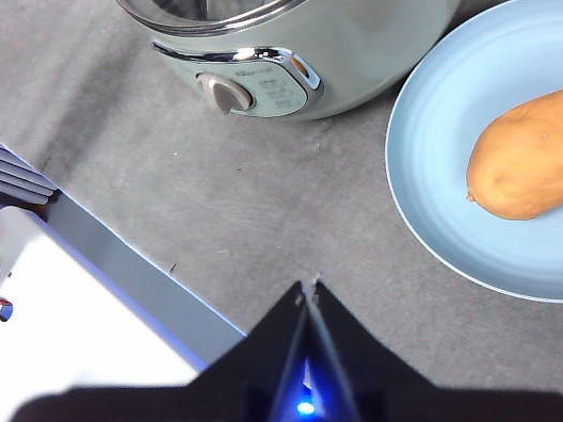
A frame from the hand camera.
Loading items starting from the right side of the image, is the potato loaded before or after the knob?
before
Tracing a straight line with your finger from the potato toward the knob, do you move right or left?
left
Suppose the picture is rotated 270 degrees counterclockwise. Is the blue plate at (542,43) then in the top or bottom half?
bottom
